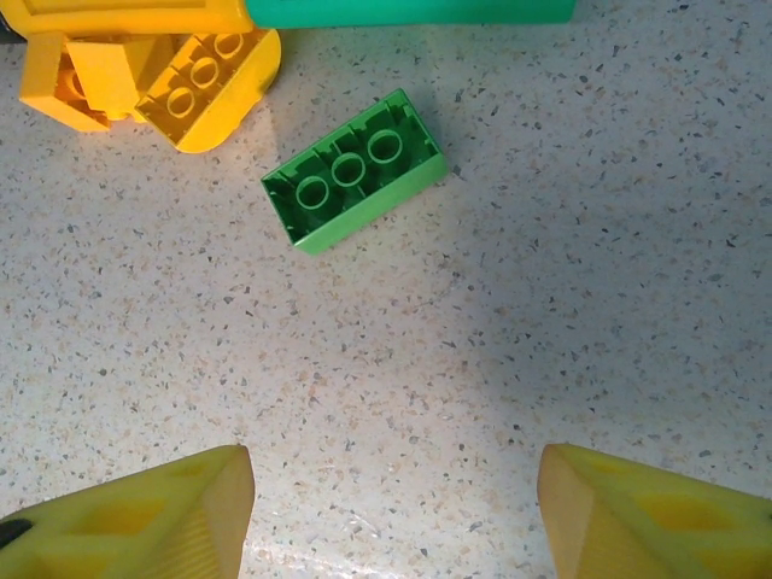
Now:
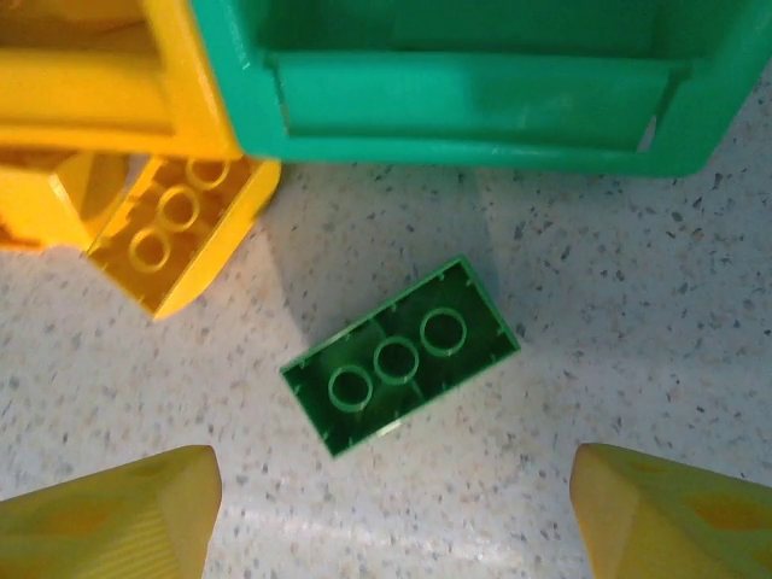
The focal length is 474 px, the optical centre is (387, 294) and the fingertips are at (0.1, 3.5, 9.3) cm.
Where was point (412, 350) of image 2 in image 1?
[361, 162]
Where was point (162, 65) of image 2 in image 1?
out of view
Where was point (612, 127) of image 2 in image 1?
out of view
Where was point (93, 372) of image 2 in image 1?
[129, 218]
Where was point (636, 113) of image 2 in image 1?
out of view
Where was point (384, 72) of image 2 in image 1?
out of view
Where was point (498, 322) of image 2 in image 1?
[426, 135]
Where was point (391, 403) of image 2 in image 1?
[341, 202]
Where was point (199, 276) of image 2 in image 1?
[213, 125]
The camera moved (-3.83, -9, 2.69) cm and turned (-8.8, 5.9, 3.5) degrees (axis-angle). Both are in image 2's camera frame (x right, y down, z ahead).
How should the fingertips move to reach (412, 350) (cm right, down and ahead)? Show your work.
In image 1: (361, 162)
Lens distortion: small
With the camera's turn undone = (361, 162) rotated by (8.8, -5.9, -3.5) degrees = (298, 81)
Disparity in y = 81 − 350 = -269 px
Pixels from centre = 81 − 294 = -213 px
Depth = (focal length × move down − pixels from centre × move ahead) ÷ disparity = (474 × (-9) − (-213) × 2.69) ÷ (-269) = (-4266 − (-572.97)) ÷ (-269) = -3693.03 ÷ (-269) = 13.7 cm
Right of the camera = (x − centre x) × depth ÷ focal length = (412 − 387) × 13.7 ÷ 474 = 0.7 cm
Down from the camera = (y − centre y) × depth ÷ focal length = (350 − 294) × 13.7 ÷ 474 = 1.6 cm
Offset = (right, down, depth) − fingertips = (0.7, 1.6, 13.7) − (0.1, 3.5, 9.3) = (0.6, -1.9, 4.4) cm
If I closed now, would that point be between the fingertips? no
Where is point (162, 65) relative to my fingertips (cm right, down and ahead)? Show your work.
In image 1: out of view, so can't triangulate
Estimated depth ≈ 11.5 cm
Right of the camera = (x − centre x) × depth ÷ focal length = (162 − 387) × 11.5 ÷ 474 = -5.5 cm
Down from the camera = (y − centre y) × depth ÷ focal length = (65 − 294) × 11.5 ÷ 474 = -5.6 cm
Offset = (right, down, depth) − fingertips = (-5.5, -5.6, 11.5) − (0.1, 3.5, 9.3) = (-5.6, -9.1, 2.2) cm
If I closed now, would that point be between the fingertips? no
